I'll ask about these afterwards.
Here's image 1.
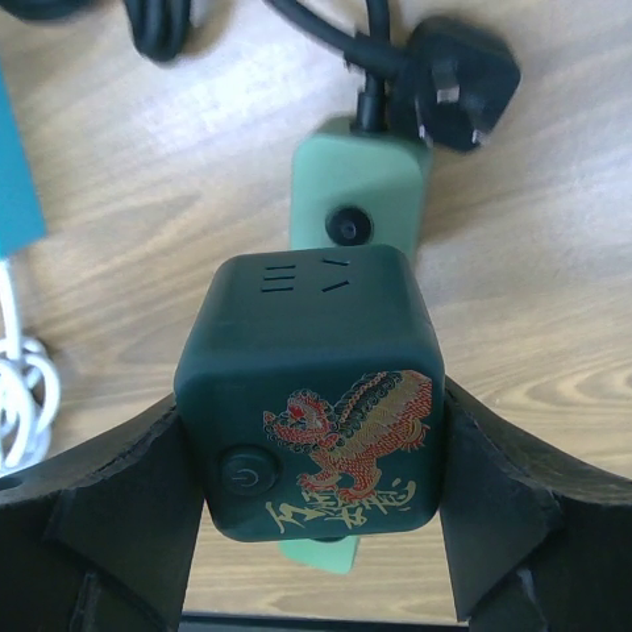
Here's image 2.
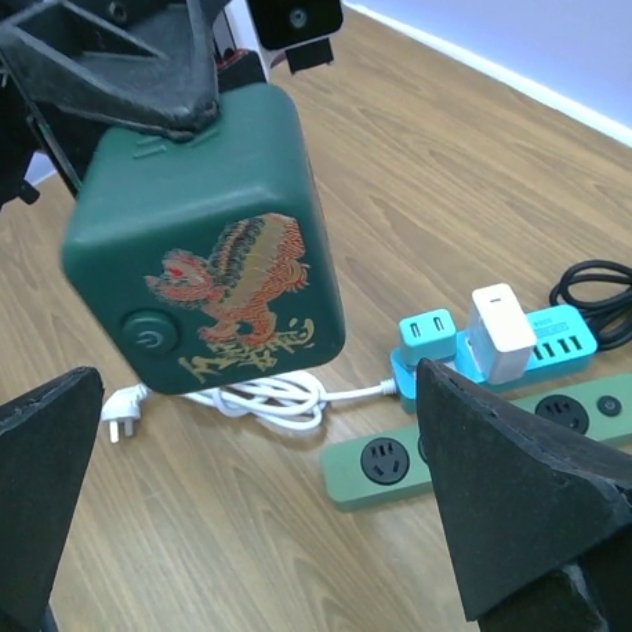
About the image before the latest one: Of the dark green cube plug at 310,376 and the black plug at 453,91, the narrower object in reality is the black plug.
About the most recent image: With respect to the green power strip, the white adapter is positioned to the right in the frame.
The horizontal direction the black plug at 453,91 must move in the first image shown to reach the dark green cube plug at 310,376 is left.
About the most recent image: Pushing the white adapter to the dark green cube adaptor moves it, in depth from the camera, closer
